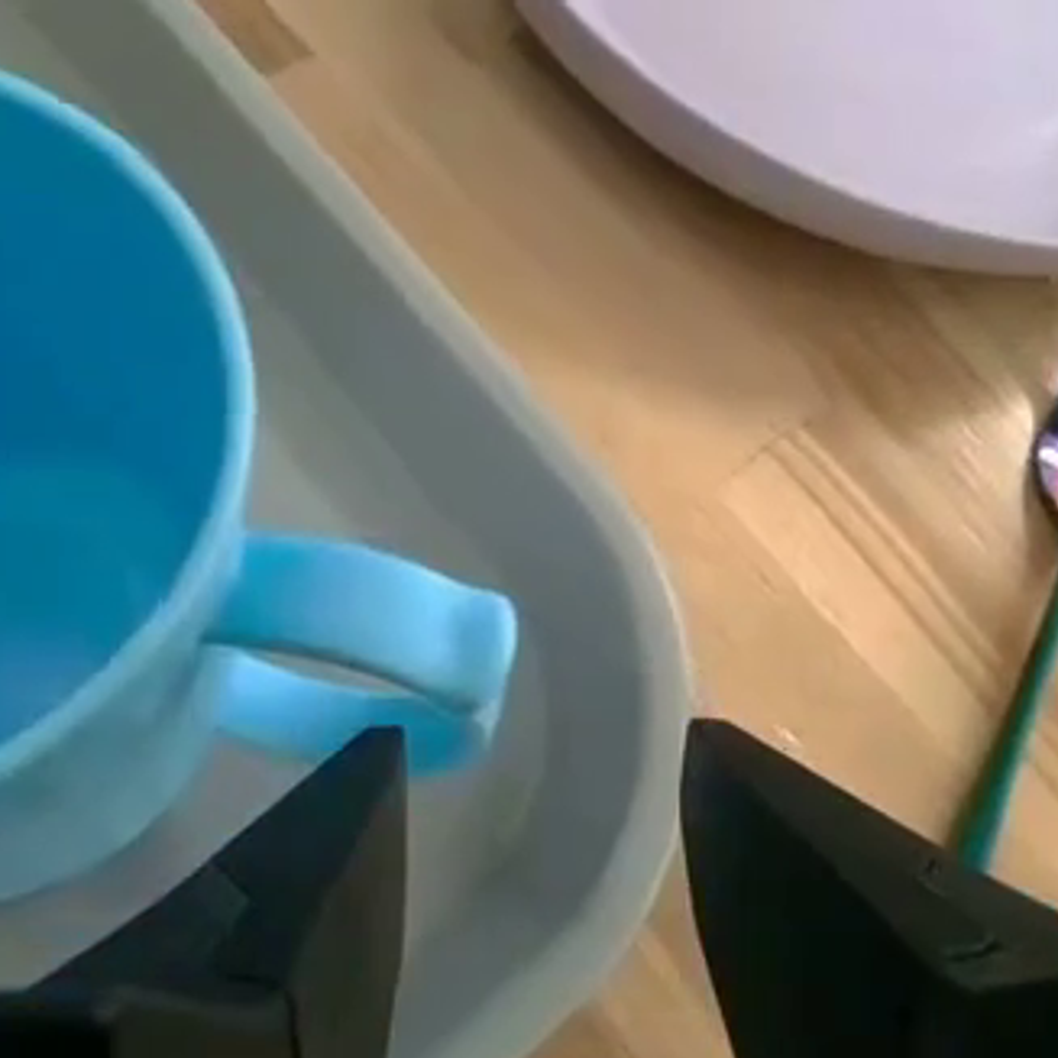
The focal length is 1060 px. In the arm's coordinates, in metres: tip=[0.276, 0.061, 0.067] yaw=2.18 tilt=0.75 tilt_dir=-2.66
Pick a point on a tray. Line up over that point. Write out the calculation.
Tray: pixel (545, 826)
Going straight down, the gripper lands at: (443, 866)
Error right in the picture ≈ 0.017 m
Error up in the picture ≈ 0.007 m
Picture right, in the arm's axes = (cos(yaw), sin(yaw)) = (cos(2.18), sin(2.18)) = (-0.572, 0.820)
Picture up, in the arm's axes = (-sin(yaw), cos(yaw)) = (-0.820, -0.572)
Move = error right × picture right + error up × picture up = 0.017 × (-0.572, 0.820) + 0.007 × (-0.820, -0.572) = (-0.015, 0.010) m
Target = tip + move = (0.276, 0.061) + (-0.015, 0.010) = (0.261, 0.071) m
Length of the move = √((-0.015)² + 0.010²) = 0.018 m
Lined up already (within 0.02 m)? 0.018 < 0.02, so yes
